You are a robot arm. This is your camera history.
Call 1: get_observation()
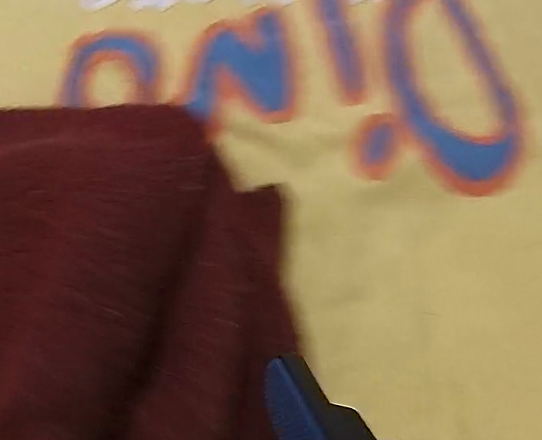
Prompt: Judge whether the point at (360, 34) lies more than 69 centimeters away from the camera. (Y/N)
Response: N

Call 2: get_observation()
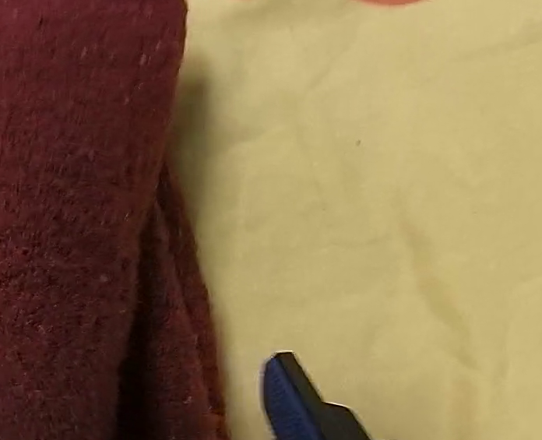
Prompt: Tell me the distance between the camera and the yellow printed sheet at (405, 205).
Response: approximately 21.0 centimeters

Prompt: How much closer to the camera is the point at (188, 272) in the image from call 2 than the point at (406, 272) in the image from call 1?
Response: 10.2 centimeters

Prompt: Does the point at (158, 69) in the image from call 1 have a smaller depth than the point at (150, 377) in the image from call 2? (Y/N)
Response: N

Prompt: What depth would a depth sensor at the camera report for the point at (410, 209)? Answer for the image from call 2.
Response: approximately 20.9 centimeters

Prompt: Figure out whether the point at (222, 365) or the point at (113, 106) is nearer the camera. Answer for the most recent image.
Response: the point at (113, 106)

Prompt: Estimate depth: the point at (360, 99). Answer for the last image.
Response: approximately 22.2 centimeters

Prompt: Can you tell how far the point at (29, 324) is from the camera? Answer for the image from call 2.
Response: approximately 11.7 centimeters

